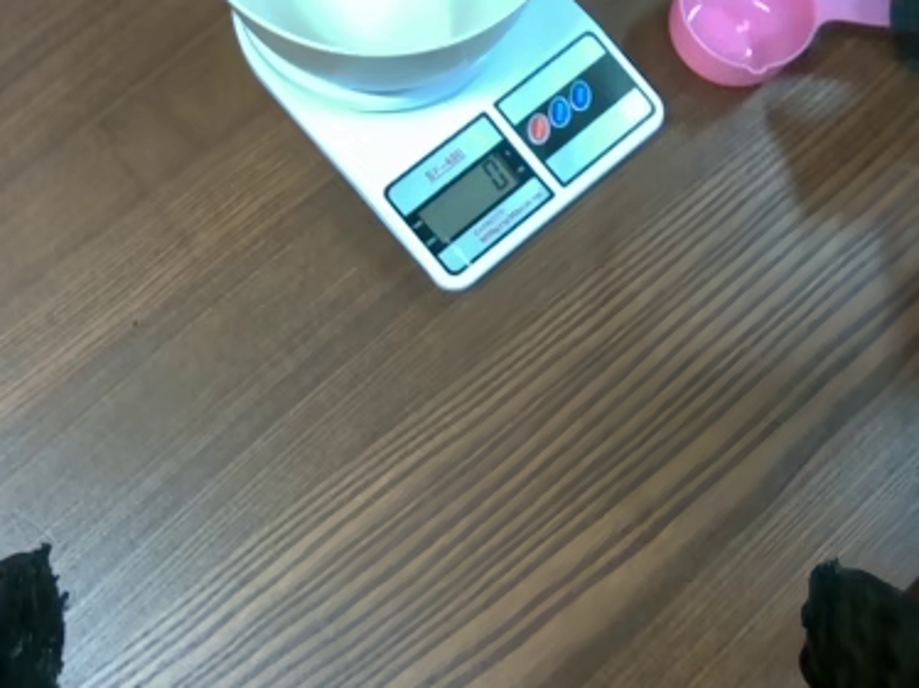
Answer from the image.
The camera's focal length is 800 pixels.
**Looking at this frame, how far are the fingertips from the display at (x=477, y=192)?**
Roughly 313 mm.

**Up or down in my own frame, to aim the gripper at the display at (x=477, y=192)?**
Down.

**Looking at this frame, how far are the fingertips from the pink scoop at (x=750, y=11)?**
Roughly 411 mm.

